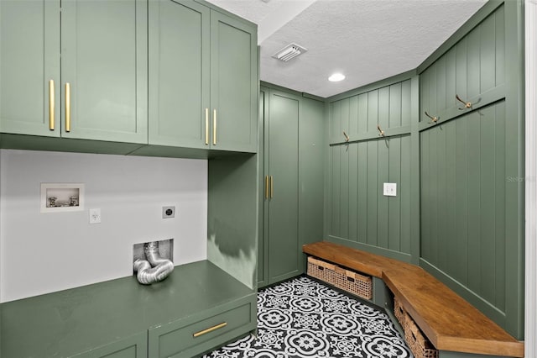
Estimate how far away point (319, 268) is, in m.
2.772
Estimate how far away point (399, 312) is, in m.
2.020
